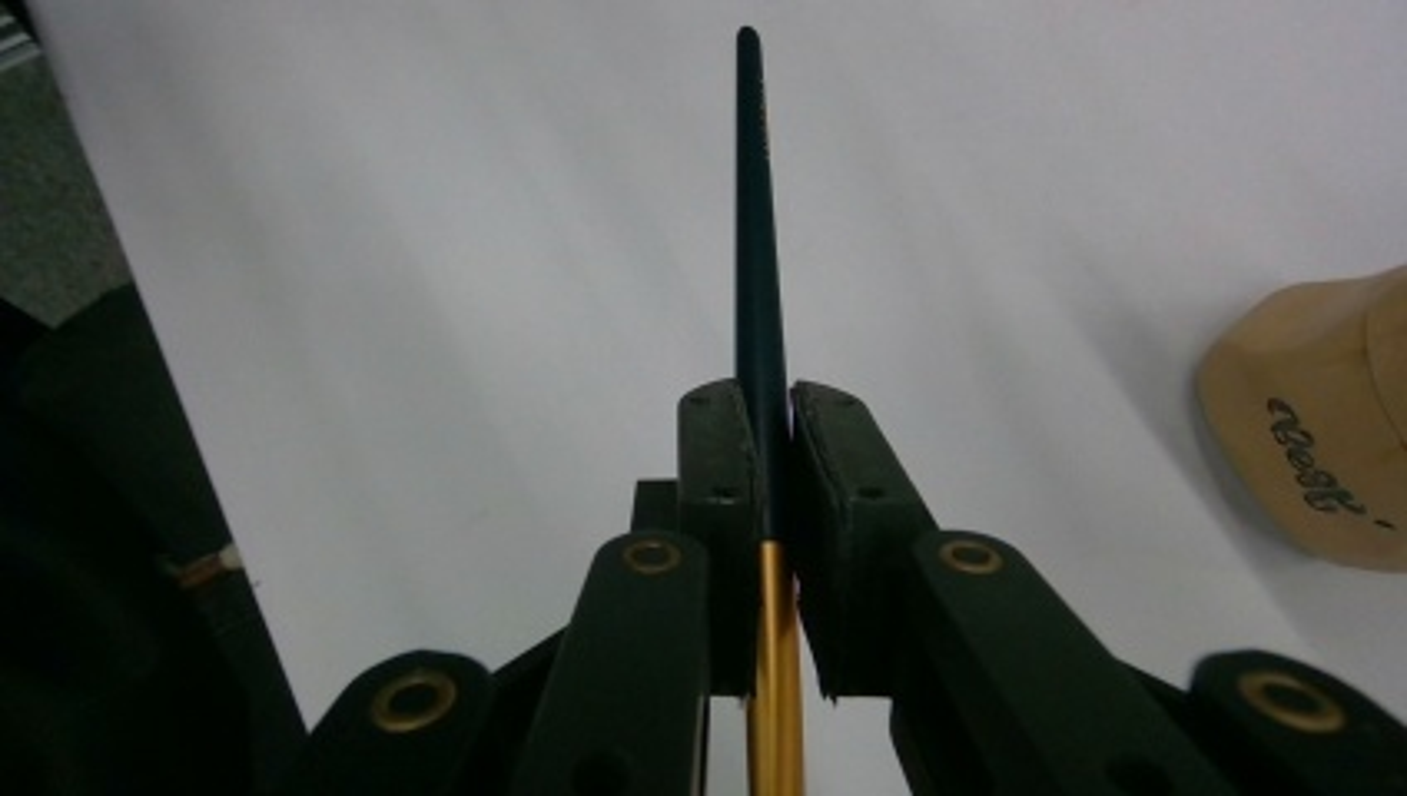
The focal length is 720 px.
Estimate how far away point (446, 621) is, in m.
0.215
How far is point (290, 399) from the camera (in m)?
0.233
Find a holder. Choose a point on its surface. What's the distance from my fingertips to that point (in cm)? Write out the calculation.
Where the fingertips would meet: at (759, 439), depth ≈ 11.2 cm
Holder: at (1319, 432), depth ≈ 18.3 cm
Ahead = object depth - fingertip depth = 18.3 - 11.2 = 7.1 cm
Right of the fingertips ≈ 14.9 cm
Down from the fingertips ≈ 0.3 cm
Straight-line distance = √(ahead² + right² + down²) = √(7.1² + 14.9² + 0.3²) = 16.5 cm
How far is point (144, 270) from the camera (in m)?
0.246
